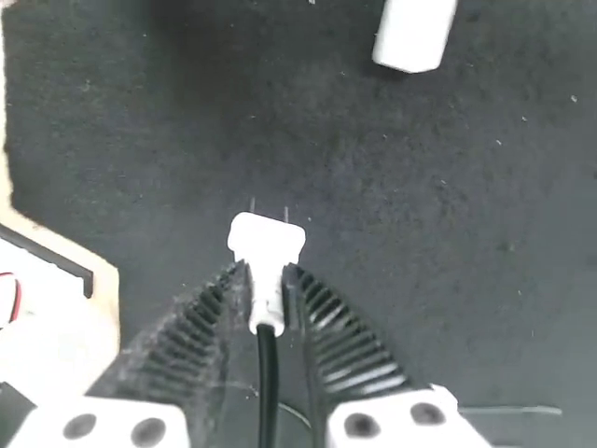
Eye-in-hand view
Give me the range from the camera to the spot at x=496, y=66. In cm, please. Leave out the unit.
27.0
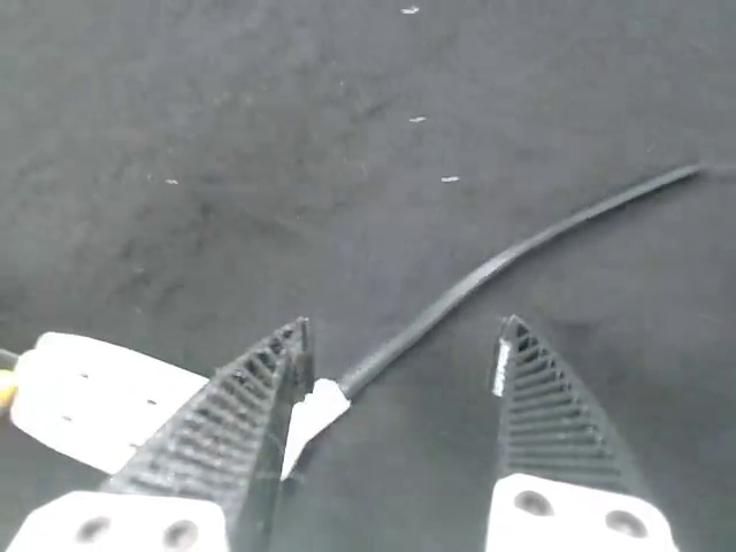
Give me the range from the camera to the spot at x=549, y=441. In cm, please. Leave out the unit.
9.3
